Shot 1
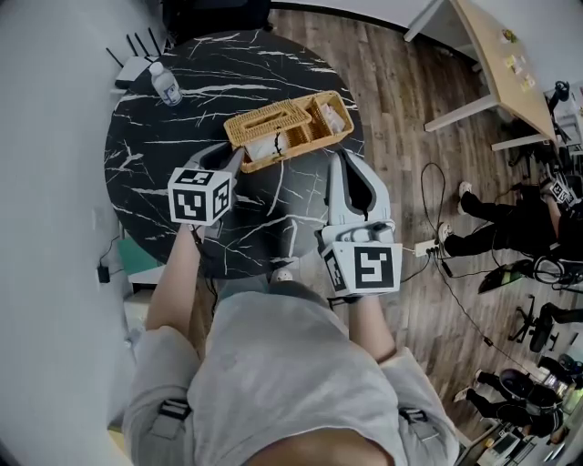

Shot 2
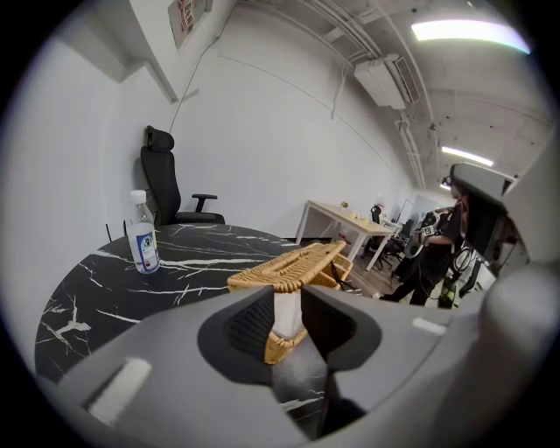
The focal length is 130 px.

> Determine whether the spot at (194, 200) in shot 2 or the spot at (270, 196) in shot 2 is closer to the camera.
the spot at (194, 200) in shot 2
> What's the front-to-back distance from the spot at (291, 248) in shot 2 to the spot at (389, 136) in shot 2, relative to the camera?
roughly 1.76m
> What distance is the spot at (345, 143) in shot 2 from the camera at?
roughly 1.78m
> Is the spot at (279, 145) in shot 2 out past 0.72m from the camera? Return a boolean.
true
